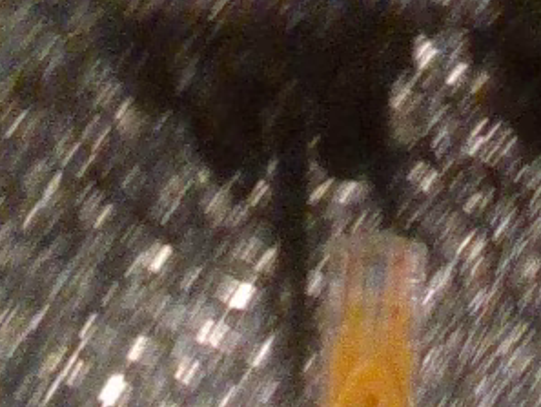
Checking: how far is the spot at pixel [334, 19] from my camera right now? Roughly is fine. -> 0.17 m
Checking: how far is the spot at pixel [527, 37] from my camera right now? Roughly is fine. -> 0.17 m
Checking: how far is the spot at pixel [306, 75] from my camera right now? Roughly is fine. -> 0.17 m
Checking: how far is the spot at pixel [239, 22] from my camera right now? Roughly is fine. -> 0.17 m
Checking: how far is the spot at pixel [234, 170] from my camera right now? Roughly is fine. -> 0.18 m
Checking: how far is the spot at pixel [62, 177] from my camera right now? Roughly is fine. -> 0.17 m
